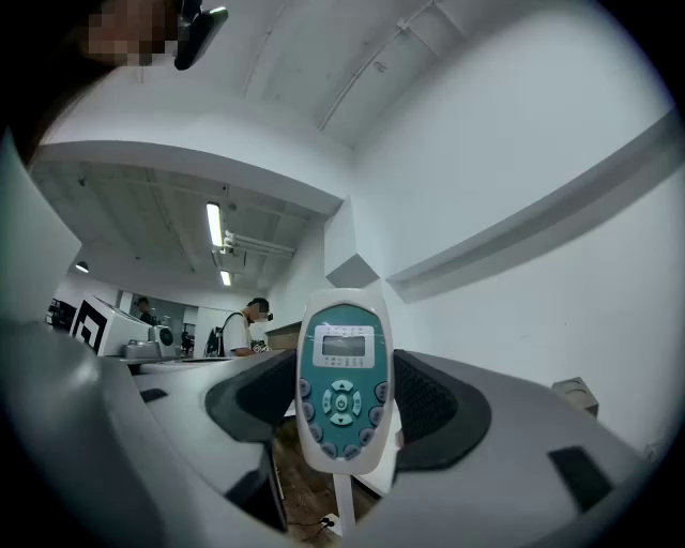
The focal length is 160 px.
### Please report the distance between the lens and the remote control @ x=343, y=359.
The camera is 0.3 ft from the remote control @ x=343, y=359.

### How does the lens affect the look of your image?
The wide fisheye lens bends straight lines and leaves the corners dark.

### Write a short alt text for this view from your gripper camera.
A gripper with dark pads holds a white and teal handheld controller in a white-walled room with people in the background.

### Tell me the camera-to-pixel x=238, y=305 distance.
Estimated at 15.4 ft.

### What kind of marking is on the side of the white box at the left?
A black angular geometric logo

